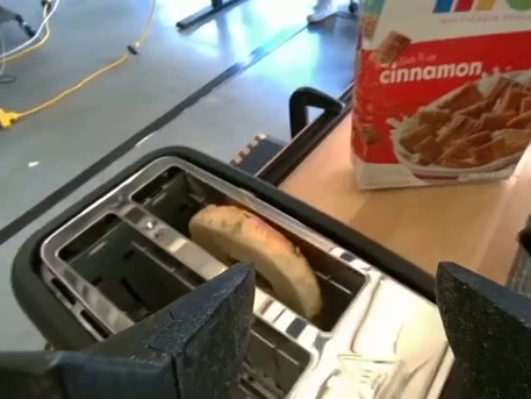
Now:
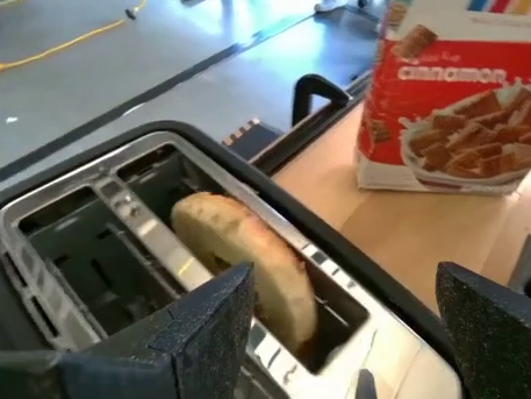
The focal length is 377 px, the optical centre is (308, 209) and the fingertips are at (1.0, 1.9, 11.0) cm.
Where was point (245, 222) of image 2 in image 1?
[246, 223]
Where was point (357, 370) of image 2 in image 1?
[360, 328]
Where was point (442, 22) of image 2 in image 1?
[412, 27]
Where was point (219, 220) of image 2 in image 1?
[225, 225]
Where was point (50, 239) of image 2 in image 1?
[86, 263]
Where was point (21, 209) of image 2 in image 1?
[59, 241]
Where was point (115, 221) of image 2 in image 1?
[141, 240]
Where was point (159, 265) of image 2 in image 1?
[186, 271]
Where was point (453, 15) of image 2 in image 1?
[422, 19]
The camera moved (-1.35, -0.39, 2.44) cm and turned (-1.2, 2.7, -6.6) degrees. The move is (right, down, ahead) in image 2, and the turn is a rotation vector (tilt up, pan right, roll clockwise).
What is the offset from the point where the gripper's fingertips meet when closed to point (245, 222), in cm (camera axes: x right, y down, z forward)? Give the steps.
Match in image 1: (246, 223)
Lens distortion: small
With the camera's turn undone = (246, 223) rotated by (1.2, -2.7, 6.6) degrees = (227, 207)
Parallax in x = 227 - 245 = -18 px
Pixels from centre = 227 - 308 = -81 px
Depth = (focal length × move right - pixels from centre × move ahead) / parallax = (377 × (-1.35) - (-81) × 2.44) / (-18) = (-508.95 - (-197.64)) / (-18) = -311.31 / (-18) = 17.3 cm
Right of the camera = (x - centre x) × depth / focal length = (245 - 308) × 17.3 / 377 = -2.9 cm
Down from the camera = (y - centre y) × depth / focal length = (222 - 209) × 17.3 / 377 = 0.6 cm
From the fingertips = (right, down, depth) - fingertips = (-2.9, 0.6, 17.3) - (1.0, 1.9, 11.0) = (-3.9, -1.3, 6.3) cm
Would the fingertips close on that exact spot? no
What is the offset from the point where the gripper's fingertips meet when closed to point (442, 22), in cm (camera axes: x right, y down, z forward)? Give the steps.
Match in image 1: (412, 27)
Lens distortion: small
With the camera's turn undone = (412, 27) rotated by (1.2, -2.7, 6.6) degrees = (415, 32)
Parallax in x = 415 - 442 = -27 px
Pixels from centre = 415 - 308 = 107 px
Depth = (focal length × move right - pixels from centre × move ahead) / parallax = (377 × (-1.35) - 107 × 2.44) / (-27) = (-508.95 - 261.08) / (-27) = -770.03 / (-27) = 28.5 cm
Right of the camera ≈ 10.2 cm
Down from the camera ≈ -14.3 cm
From the fingertips = (right, down, depth) - fingertips = (10.2, -14.3, 28.5) - (1.0, 1.9, 11.0) = (9.2, -16.2, 17.5) cm
Would the fingertips close on that exact spot? no
